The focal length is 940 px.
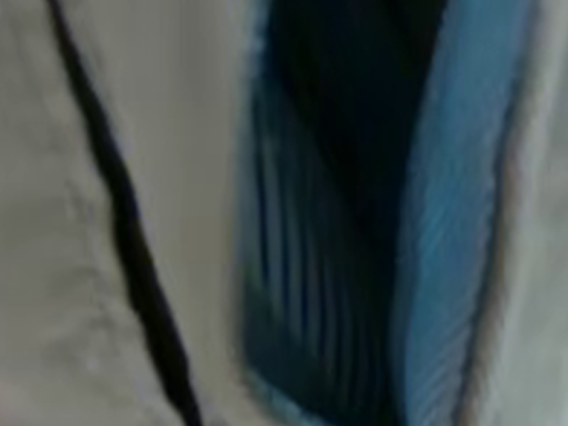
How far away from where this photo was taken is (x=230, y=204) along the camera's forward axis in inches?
10.51

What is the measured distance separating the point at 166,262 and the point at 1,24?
75 millimetres

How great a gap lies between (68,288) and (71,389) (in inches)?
1.25

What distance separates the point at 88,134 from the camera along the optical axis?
11.05 inches

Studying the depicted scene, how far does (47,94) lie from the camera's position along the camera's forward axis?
0.28m

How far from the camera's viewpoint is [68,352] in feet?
0.97

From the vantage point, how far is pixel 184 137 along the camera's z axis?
0.882 feet

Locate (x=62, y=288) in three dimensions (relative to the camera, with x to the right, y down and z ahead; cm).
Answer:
(-6.2, 2.3, 29.2)

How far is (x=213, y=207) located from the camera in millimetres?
269

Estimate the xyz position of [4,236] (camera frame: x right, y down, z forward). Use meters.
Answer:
(-0.077, 0.008, 0.293)

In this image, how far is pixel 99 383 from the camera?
0.29 metres

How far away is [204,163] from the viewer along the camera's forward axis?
0.27 m

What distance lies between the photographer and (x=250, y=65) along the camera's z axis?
259mm

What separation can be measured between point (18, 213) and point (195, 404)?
0.07m

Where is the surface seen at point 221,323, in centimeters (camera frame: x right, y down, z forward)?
(-1.7, 3.1, 27.6)

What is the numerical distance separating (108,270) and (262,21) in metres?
0.09
